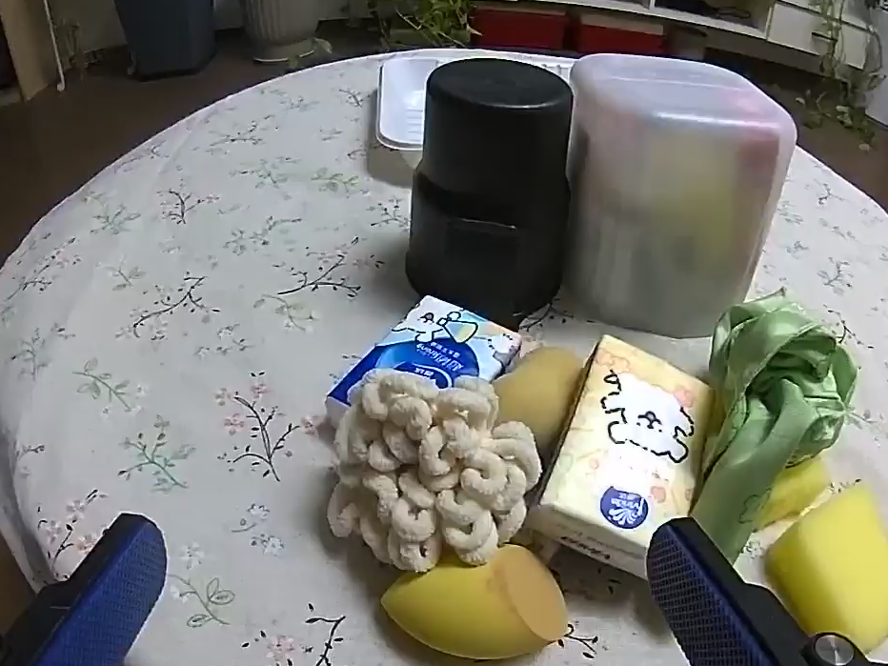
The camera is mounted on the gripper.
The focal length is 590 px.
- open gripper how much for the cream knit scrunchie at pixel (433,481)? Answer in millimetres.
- 66 mm
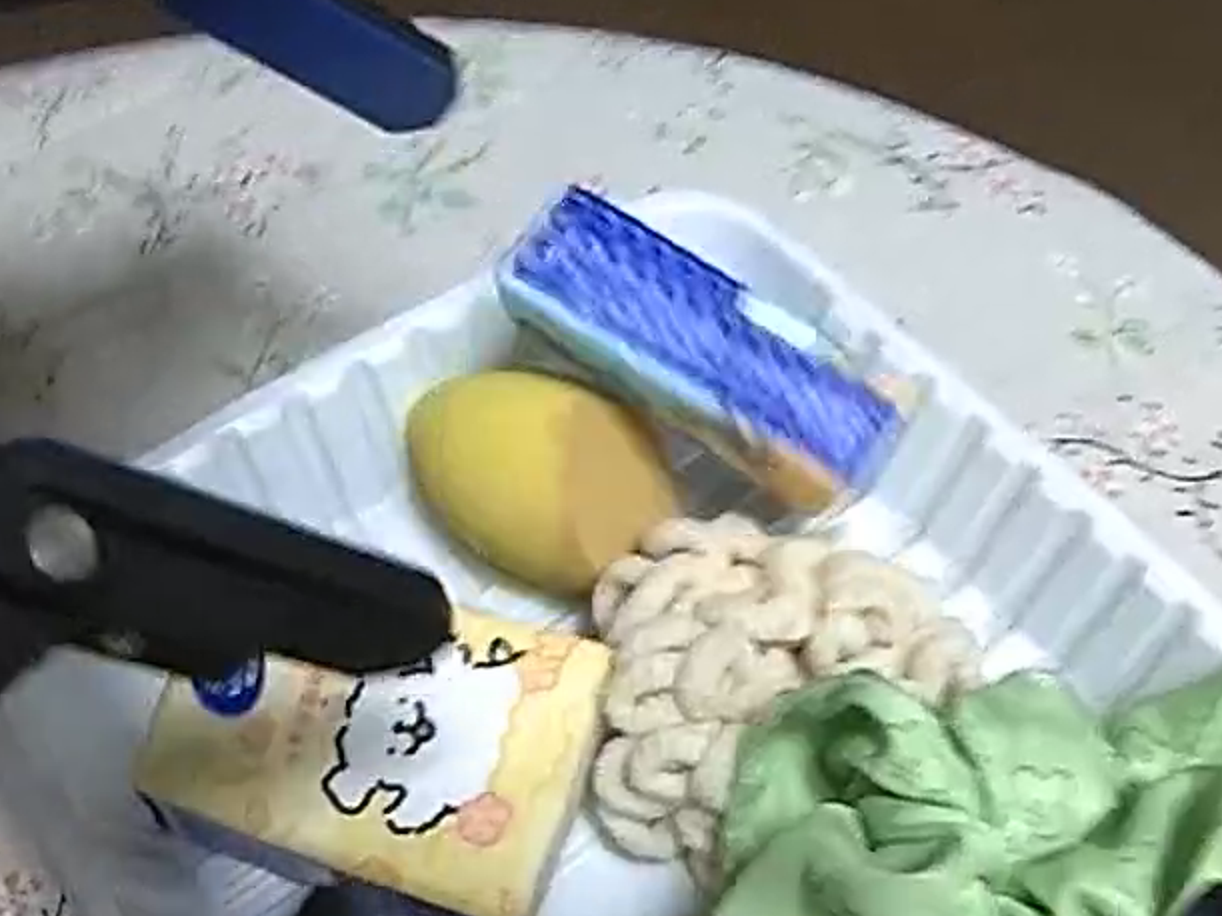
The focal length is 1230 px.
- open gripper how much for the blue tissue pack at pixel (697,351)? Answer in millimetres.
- 29 mm
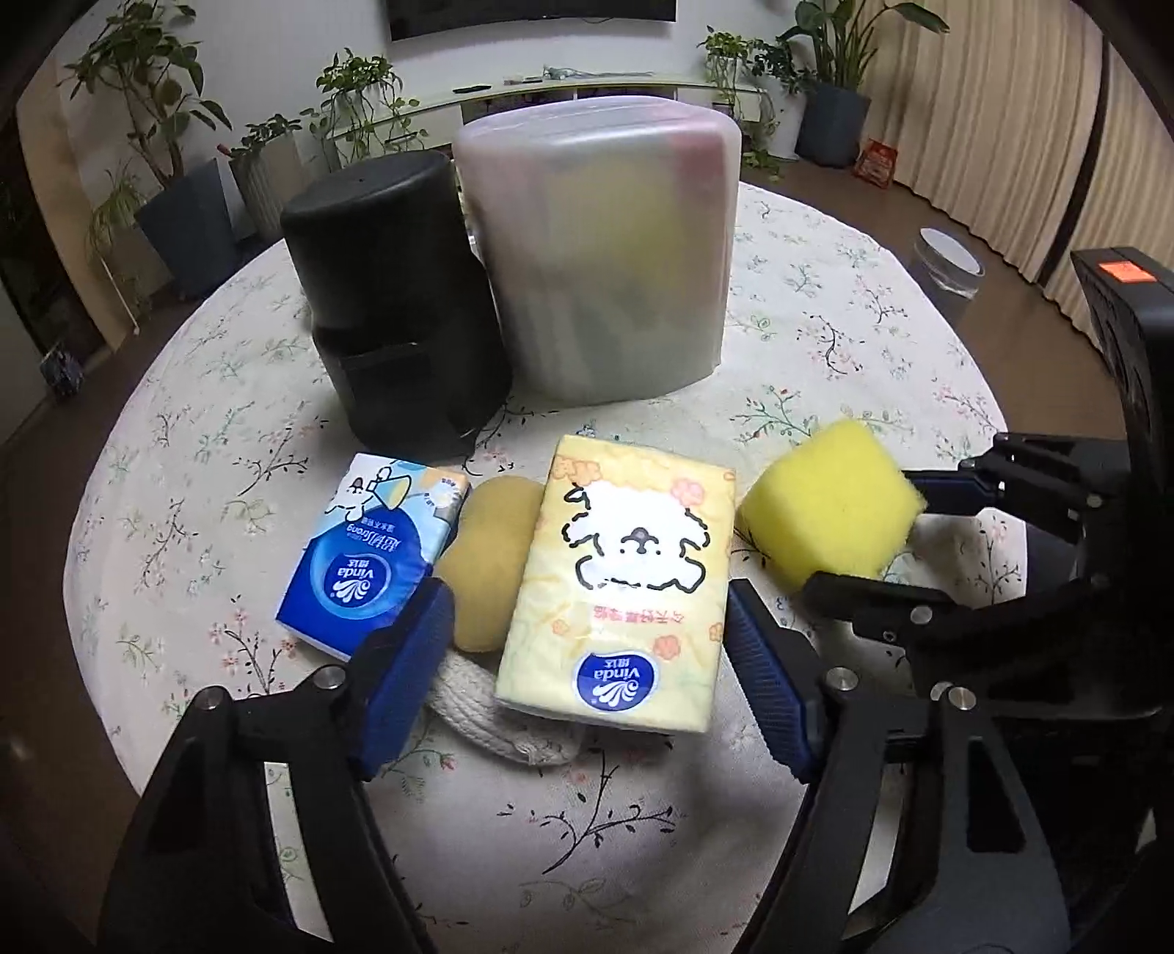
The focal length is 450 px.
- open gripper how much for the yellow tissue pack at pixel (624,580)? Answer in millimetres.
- 50 mm
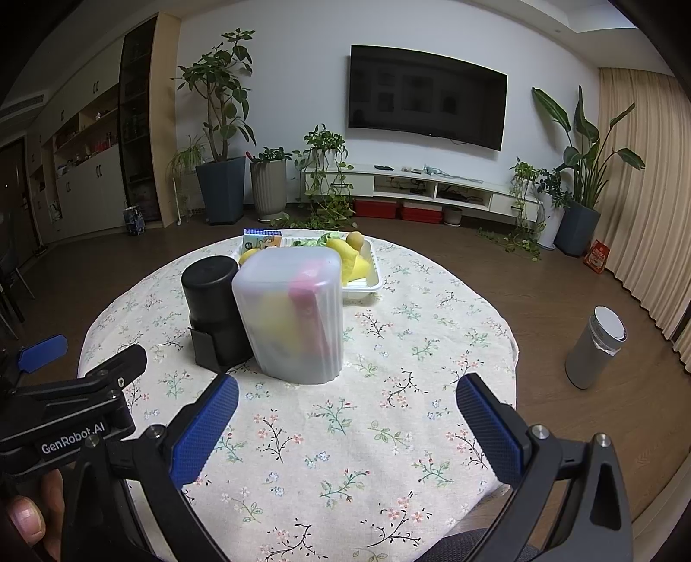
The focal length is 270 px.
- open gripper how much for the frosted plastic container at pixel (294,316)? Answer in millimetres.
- 101 mm
